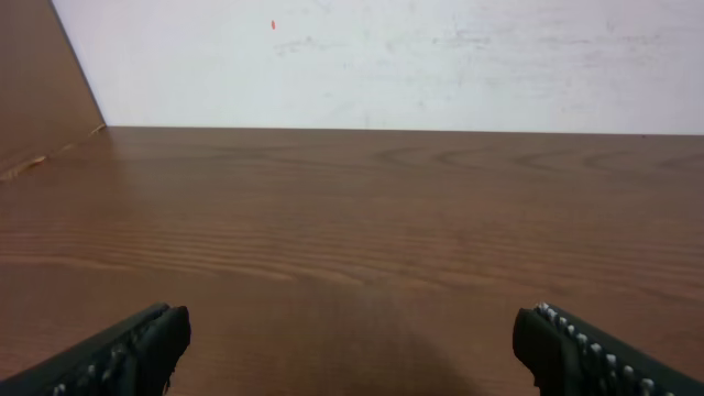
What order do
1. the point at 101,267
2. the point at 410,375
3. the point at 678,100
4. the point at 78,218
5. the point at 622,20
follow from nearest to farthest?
the point at 410,375 < the point at 101,267 < the point at 78,218 < the point at 622,20 < the point at 678,100

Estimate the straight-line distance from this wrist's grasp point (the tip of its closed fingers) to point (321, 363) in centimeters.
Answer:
18.0

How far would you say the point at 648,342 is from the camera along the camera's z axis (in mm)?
261

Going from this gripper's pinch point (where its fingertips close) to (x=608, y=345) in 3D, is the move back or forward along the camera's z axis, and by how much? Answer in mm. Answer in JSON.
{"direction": "back", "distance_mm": 24}

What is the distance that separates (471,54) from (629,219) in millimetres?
286

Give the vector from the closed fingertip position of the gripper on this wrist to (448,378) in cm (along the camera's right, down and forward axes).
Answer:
(6.5, 9.0, 14.7)

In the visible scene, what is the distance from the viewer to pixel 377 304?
29.5cm

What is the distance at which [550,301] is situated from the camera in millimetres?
292

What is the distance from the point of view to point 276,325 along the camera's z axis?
11.03 inches

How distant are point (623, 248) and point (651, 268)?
2.9 centimetres

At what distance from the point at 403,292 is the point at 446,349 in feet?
0.193

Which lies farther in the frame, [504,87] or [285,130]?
[285,130]

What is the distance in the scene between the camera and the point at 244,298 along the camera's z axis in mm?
303

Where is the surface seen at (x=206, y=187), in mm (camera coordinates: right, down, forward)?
(-189, -14, 453)

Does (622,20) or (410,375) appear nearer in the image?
(410,375)

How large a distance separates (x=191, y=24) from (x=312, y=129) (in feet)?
0.750

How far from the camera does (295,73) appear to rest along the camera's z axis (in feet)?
1.753

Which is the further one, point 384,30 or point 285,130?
point 285,130

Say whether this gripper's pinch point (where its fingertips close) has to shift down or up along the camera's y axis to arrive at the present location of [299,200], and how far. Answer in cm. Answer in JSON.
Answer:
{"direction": "up", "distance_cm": 3.1}

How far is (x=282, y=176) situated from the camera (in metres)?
0.471

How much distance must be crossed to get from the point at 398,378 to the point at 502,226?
203 mm

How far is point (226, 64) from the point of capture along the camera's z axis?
53.8 cm

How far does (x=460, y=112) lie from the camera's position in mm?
542

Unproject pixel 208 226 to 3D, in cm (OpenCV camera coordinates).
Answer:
(-15.9, 3.0, 38.7)

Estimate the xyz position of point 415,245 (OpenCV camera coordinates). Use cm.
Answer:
(5.9, 4.6, 35.0)

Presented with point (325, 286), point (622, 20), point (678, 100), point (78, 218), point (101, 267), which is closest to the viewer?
point (325, 286)

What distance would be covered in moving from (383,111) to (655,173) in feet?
1.209
